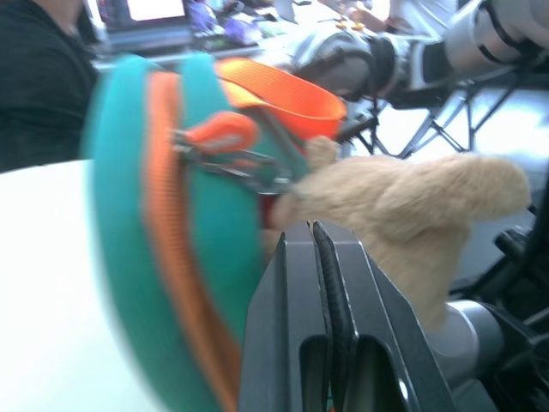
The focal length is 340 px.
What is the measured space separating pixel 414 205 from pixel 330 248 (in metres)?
0.06

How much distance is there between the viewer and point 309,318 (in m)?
0.06

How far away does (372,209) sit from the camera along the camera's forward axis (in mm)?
130

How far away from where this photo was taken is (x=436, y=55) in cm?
34.3

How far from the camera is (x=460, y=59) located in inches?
12.70

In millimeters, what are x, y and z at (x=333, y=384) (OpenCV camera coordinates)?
(11, 34, 63)

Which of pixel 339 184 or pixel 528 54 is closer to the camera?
pixel 339 184

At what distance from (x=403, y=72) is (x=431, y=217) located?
29.8cm

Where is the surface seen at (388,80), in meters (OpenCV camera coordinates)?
(0.122, -0.136, 0.361)

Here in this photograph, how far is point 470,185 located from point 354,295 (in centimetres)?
7.3

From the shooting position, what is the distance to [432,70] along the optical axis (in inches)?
13.77

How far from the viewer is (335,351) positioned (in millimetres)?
63

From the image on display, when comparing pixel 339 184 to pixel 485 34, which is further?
pixel 485 34

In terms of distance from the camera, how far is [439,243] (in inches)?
4.74

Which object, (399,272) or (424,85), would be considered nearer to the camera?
(399,272)

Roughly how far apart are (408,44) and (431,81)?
4.8cm

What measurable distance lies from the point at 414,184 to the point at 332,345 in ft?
0.26

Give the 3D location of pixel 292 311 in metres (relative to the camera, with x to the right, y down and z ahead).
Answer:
(0.003, 0.019, 0.063)

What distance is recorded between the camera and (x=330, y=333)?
0.06m

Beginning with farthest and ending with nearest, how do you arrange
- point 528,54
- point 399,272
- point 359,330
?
point 528,54, point 399,272, point 359,330

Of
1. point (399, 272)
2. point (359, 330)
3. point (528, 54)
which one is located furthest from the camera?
point (528, 54)

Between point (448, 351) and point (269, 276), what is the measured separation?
0.35 meters

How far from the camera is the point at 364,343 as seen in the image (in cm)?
6.0
